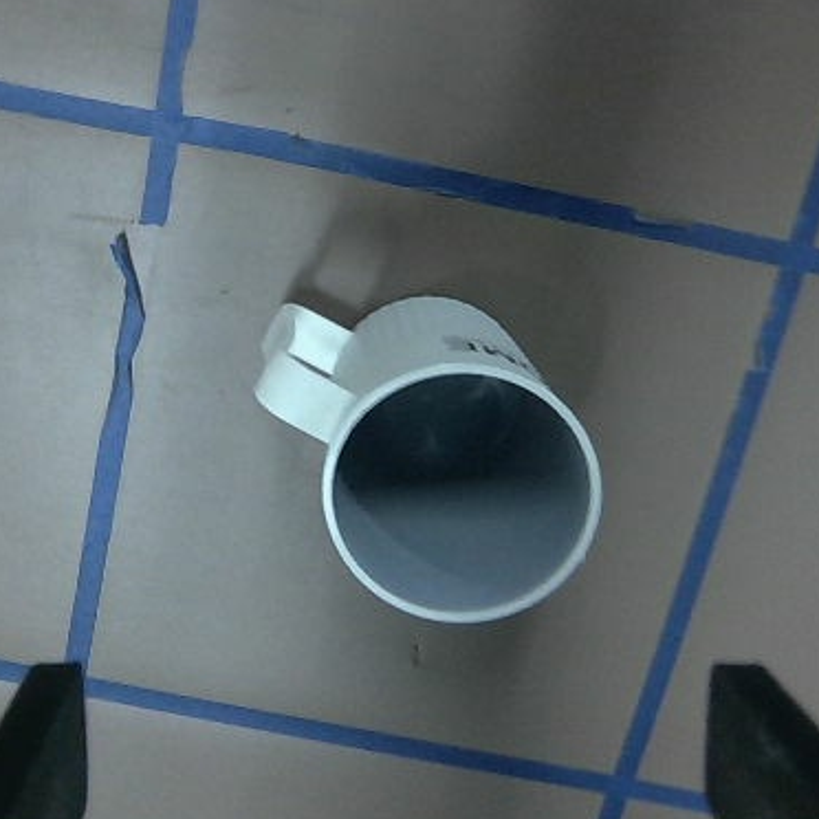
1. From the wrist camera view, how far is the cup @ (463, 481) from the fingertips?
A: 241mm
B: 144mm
A
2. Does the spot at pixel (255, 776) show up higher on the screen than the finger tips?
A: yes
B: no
B
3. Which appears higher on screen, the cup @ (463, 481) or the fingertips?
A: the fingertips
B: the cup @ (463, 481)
B
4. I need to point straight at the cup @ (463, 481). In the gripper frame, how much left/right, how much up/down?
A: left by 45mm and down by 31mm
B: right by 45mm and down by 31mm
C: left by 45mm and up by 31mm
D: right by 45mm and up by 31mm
B
